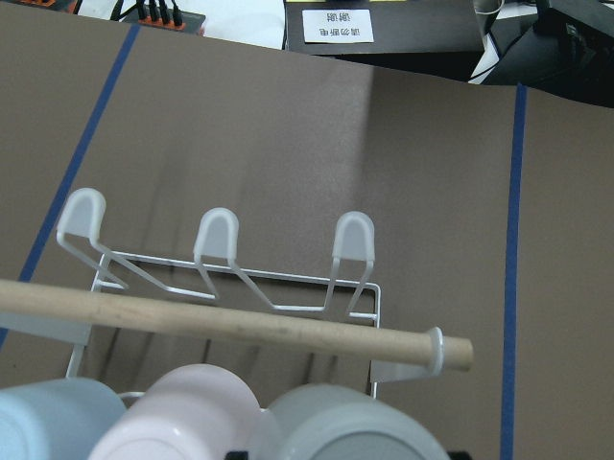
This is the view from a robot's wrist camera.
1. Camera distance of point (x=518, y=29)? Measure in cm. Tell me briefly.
About 59.4 centimeters.
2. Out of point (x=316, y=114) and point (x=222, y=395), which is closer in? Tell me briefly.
Point (x=222, y=395), by the look of it.
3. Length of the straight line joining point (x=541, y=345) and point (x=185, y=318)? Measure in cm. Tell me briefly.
Around 30.4 centimeters.
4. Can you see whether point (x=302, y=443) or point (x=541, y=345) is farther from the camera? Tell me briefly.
point (x=541, y=345)
